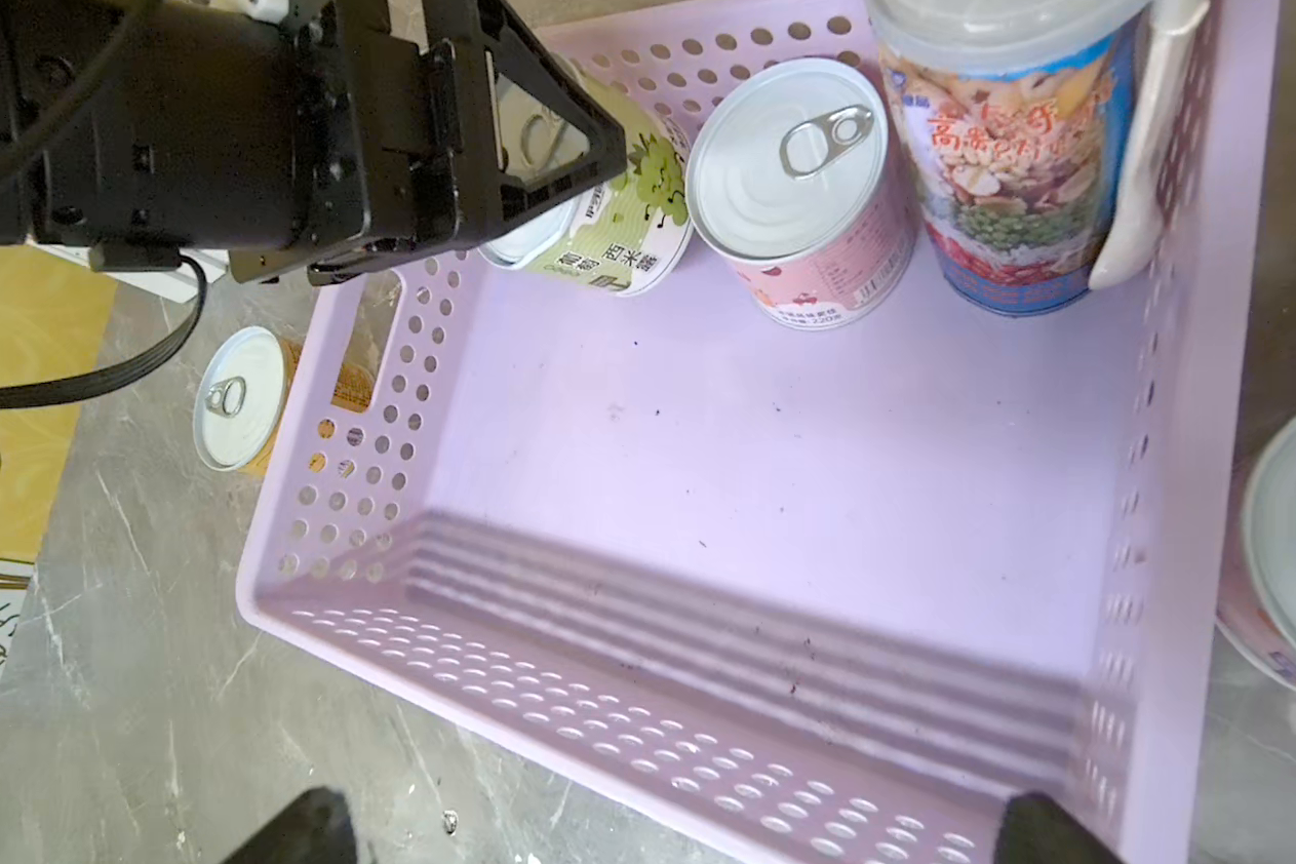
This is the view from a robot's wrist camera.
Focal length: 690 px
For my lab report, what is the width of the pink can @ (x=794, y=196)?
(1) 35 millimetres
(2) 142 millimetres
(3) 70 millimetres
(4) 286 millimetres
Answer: (3)
